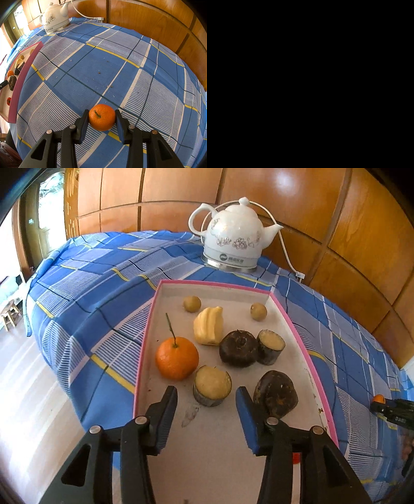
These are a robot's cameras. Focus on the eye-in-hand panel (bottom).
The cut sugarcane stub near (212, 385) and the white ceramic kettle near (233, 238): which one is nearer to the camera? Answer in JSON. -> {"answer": "cut sugarcane stub"}
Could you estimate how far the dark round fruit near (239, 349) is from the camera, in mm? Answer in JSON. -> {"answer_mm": 162}
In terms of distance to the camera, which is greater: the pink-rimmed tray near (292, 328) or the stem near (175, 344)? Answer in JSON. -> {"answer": "pink-rimmed tray"}
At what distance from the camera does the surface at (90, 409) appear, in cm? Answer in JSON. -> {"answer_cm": 12.8}
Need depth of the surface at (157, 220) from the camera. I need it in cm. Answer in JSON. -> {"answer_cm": 50.0}
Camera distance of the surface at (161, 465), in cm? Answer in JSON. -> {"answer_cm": 10.2}
